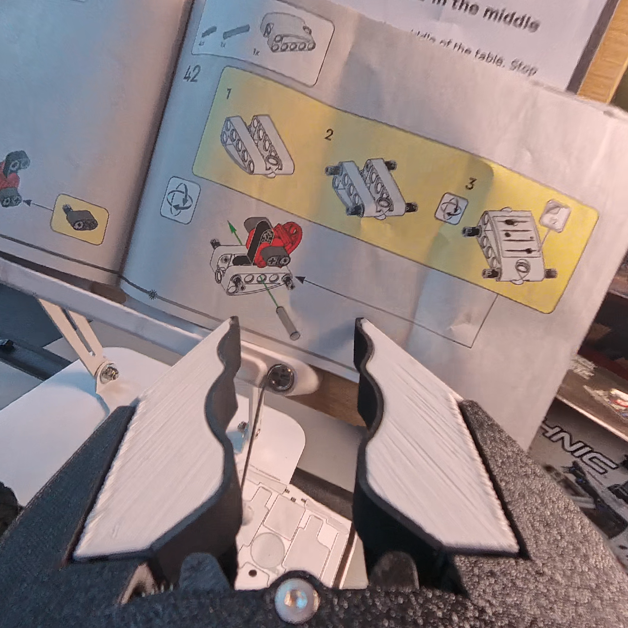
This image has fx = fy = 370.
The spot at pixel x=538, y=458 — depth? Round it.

Looks like 25 cm.

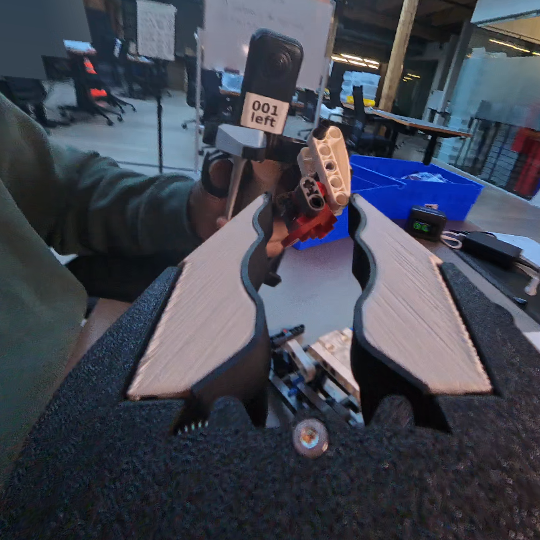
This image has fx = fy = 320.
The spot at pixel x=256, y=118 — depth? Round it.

Looks like 28 cm.

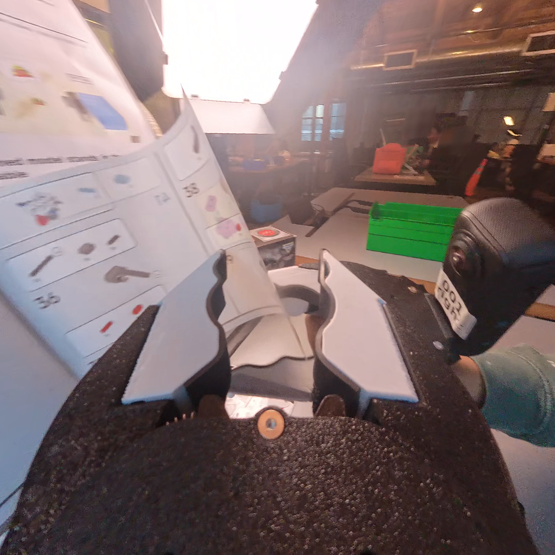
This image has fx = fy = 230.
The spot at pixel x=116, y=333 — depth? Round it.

Looks like 14 cm.

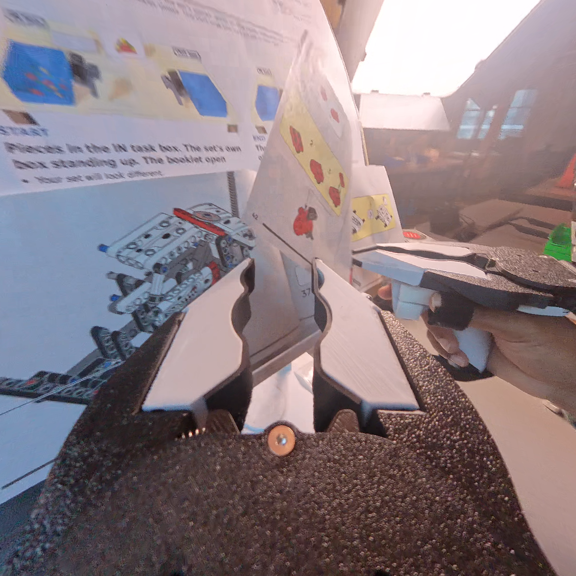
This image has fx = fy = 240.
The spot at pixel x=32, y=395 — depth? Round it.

Looks like 11 cm.

